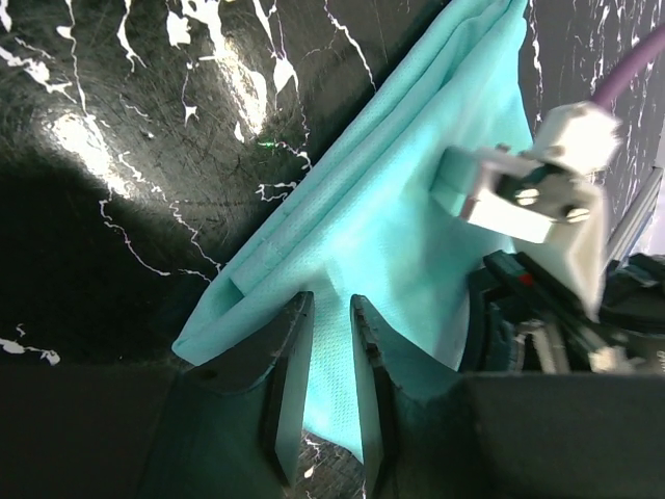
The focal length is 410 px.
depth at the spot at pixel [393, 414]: 62 millimeters
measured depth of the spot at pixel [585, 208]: 138 millimeters
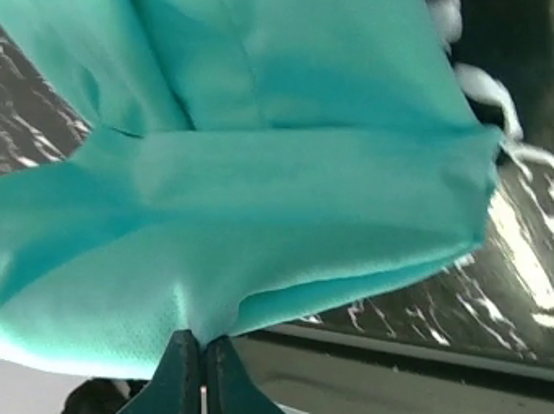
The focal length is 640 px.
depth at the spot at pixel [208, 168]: 264 millimeters
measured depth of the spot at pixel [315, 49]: 240 millimeters
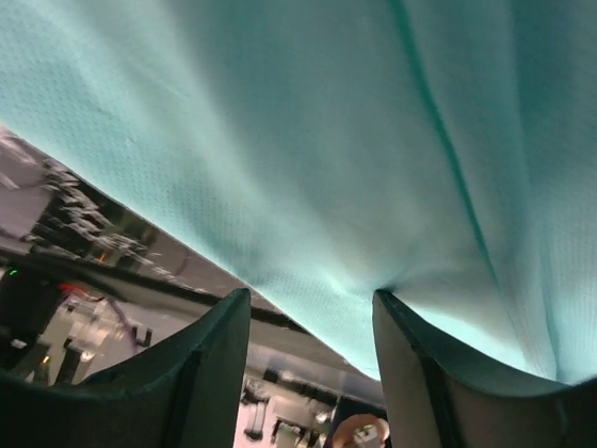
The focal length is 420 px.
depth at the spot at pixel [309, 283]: 155 millimeters
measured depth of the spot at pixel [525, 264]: 120 millimeters
